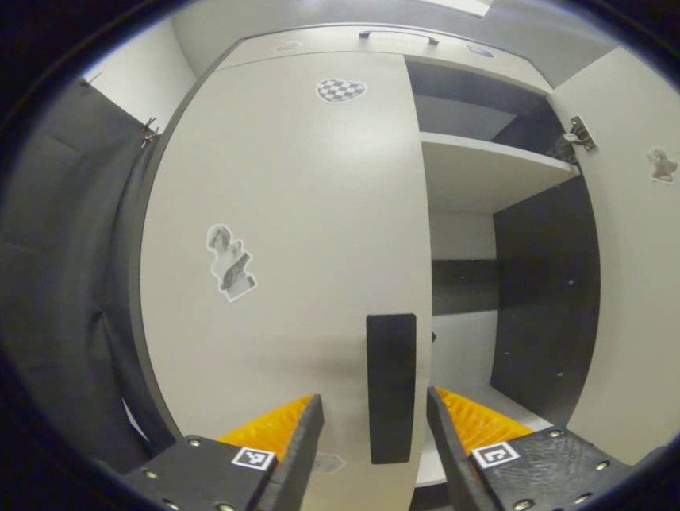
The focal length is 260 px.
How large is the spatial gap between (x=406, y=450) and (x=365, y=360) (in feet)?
0.297

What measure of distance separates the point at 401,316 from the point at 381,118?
189 mm

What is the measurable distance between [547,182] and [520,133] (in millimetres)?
131

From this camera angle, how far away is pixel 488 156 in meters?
0.219

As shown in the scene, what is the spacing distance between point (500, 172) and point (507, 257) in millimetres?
235

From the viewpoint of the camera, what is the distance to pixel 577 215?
0.221 meters

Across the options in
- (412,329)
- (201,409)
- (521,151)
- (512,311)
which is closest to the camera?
(412,329)

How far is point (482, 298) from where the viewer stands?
1.471 feet

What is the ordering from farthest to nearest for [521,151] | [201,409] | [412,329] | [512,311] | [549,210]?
[512,311] → [549,210] → [521,151] → [201,409] → [412,329]

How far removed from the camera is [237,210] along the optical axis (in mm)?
189

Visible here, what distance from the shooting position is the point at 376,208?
7.33 inches

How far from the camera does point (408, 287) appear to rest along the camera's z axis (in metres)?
0.180

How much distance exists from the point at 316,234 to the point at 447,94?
0.327m

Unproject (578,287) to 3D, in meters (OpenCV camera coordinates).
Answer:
(0.316, 0.044, 0.223)

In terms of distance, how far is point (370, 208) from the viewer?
186 millimetres

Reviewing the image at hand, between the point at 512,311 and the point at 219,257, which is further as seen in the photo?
the point at 512,311

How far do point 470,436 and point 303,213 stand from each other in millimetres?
189

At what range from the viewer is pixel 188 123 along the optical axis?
7.89 inches

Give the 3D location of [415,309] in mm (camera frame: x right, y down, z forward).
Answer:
(55, 45, 178)

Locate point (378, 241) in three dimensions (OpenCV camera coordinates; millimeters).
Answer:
(28, -12, 184)

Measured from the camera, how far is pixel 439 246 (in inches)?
18.06

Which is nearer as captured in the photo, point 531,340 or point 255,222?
point 255,222
